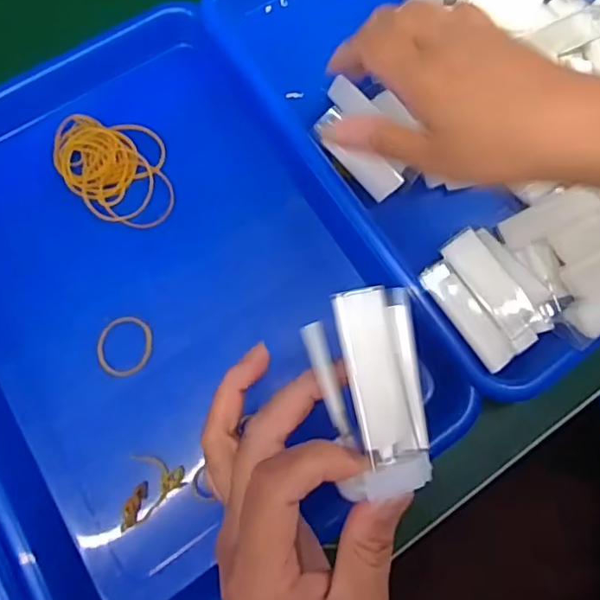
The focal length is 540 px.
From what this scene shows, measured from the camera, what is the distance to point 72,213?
34.0 centimetres

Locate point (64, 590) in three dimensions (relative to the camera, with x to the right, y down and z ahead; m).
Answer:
(-0.118, 0.141, 0.298)

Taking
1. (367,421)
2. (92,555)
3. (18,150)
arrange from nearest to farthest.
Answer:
(367,421)
(92,555)
(18,150)

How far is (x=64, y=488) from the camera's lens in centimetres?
31.6

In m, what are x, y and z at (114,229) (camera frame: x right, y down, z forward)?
(-0.119, -0.047, 0.342)

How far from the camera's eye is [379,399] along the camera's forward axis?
0.695 feet

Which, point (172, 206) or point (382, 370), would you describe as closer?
point (382, 370)

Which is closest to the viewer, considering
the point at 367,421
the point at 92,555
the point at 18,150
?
the point at 367,421

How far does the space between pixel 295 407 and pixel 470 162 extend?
12.5 centimetres

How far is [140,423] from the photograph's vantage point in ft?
1.07

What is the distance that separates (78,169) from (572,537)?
360 millimetres

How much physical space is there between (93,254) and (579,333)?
0.952 feet

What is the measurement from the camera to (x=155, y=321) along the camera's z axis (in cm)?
33.4

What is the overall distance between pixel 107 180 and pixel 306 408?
8.26 inches

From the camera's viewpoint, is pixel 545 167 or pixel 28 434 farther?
pixel 28 434

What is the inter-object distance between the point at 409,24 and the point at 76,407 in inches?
10.95

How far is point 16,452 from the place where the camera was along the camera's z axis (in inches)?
12.24

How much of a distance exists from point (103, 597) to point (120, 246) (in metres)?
0.19

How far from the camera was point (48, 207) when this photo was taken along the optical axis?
340 millimetres

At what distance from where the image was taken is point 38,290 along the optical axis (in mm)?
332

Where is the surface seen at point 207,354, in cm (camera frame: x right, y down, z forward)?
(-5.5, 3.0, 33.4)

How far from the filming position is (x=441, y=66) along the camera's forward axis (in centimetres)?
22.8
